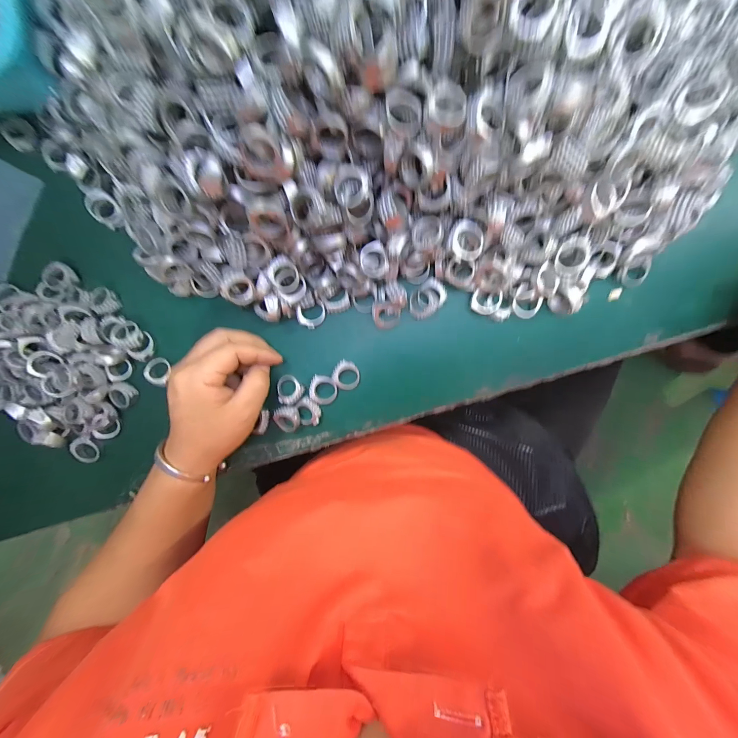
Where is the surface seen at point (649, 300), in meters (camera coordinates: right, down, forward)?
(0.232, -0.057, 0.260)

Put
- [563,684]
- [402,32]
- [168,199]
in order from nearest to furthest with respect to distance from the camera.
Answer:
1. [563,684]
2. [402,32]
3. [168,199]

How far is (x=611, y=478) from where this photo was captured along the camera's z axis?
96.2 cm

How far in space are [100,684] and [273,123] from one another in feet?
1.005

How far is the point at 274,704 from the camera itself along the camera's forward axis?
0.128 metres

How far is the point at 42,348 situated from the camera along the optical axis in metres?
0.285

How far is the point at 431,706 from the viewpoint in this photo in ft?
0.418

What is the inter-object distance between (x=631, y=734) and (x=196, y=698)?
0.182 metres

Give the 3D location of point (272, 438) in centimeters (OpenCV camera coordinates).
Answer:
(-9.0, 6.5, 29.3)

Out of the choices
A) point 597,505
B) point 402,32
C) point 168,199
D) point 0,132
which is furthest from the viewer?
point 597,505

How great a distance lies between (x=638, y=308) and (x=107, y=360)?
1.514ft

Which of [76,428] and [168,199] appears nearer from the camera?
[168,199]

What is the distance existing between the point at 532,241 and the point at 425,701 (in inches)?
11.25

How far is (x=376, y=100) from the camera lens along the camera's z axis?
0.601 ft

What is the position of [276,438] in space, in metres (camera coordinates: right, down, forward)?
(-0.086, 0.065, 0.292)

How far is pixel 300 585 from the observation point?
0.184m

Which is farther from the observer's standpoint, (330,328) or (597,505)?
(597,505)

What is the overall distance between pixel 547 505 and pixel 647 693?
0.200m

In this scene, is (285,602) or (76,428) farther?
(76,428)

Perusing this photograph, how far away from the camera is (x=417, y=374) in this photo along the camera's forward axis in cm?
28.5

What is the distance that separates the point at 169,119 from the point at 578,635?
1.172 feet

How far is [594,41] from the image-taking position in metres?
0.168

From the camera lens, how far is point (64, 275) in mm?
278
